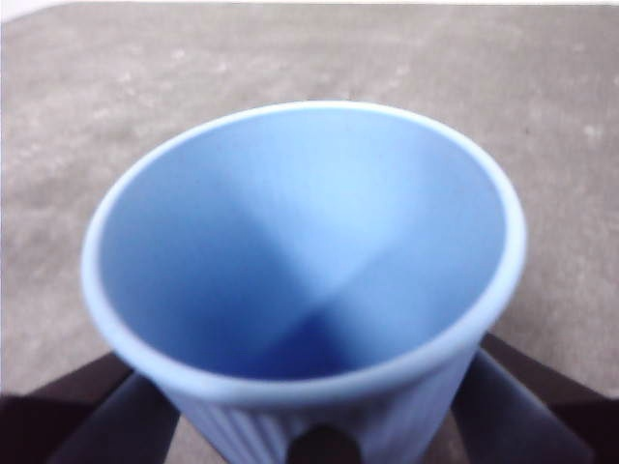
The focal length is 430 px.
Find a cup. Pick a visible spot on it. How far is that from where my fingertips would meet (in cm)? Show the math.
Where the fingertips would meet: at (316, 314), depth ≈ 13.4 cm
Cup: at (310, 242), depth ≈ 12.6 cm
Ahead = object depth - fingertip depth = 12.6 - 13.4 = -0.8 cm
Right of the fingertips ≈ -0.2 cm
Down from the fingertips ≈ -2.3 cm
Distance = √(ahead² + right² + down²) = √((-0.8)² + (-0.2)² + (-2.3)²) = 2.4 cm
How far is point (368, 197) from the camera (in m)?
0.114
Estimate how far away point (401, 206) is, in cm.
10.9
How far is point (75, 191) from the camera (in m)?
0.295
